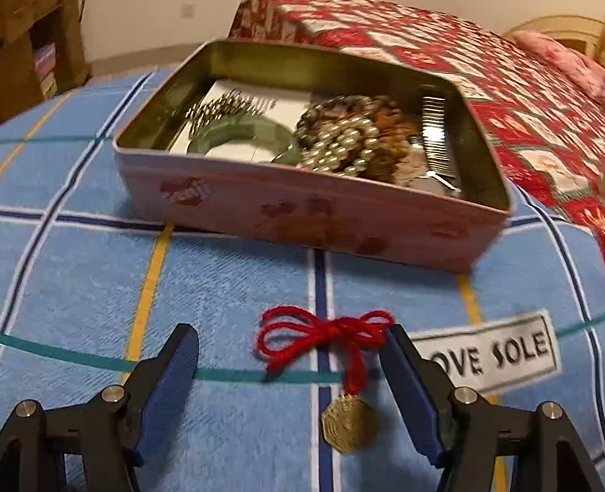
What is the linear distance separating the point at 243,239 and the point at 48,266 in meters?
0.106

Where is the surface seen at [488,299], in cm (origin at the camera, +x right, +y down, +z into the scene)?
(9.8, 2.8, 14.9)

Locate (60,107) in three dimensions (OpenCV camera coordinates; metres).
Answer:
(-0.216, -0.125, 0.211)

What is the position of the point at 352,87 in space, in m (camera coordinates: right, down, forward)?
(0.041, -0.126, 0.234)

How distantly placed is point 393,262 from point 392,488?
0.349 ft

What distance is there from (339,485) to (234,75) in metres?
0.275

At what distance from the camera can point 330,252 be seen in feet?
0.522

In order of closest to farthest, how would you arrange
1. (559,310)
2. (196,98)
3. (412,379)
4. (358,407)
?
(412,379) → (358,407) → (559,310) → (196,98)

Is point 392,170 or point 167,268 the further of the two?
point 392,170

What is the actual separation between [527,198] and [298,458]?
22.3 centimetres

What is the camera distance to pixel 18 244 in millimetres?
131

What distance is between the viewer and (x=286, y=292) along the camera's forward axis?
143 millimetres

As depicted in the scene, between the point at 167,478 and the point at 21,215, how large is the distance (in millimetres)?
170

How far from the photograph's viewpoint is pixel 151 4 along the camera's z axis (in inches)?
53.68

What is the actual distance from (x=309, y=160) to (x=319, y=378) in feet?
0.361

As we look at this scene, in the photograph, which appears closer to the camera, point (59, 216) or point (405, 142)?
point (59, 216)

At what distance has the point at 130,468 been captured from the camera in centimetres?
5.2

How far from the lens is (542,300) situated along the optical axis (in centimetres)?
14.2

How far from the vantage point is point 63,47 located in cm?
105.8

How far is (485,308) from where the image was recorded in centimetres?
14.6

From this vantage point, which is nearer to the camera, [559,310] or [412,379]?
[412,379]

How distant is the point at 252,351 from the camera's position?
12.4 centimetres

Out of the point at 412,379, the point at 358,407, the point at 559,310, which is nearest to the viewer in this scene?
the point at 412,379
